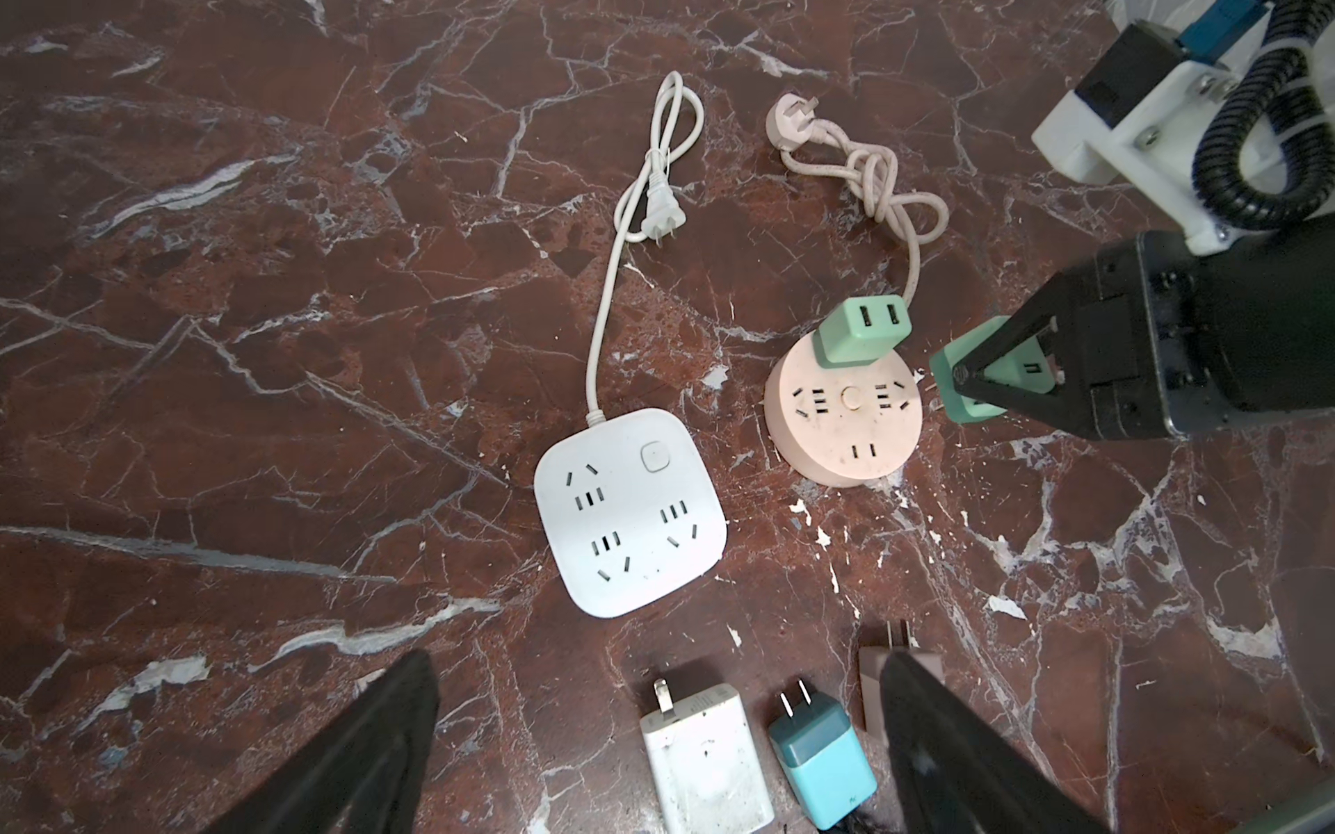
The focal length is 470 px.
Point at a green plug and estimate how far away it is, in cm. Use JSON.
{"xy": [864, 328], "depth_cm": 27.3}
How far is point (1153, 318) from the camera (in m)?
0.156
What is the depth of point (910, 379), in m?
0.321
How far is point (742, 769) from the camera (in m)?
0.239
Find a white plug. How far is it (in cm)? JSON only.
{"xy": [790, 123], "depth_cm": 37.4}
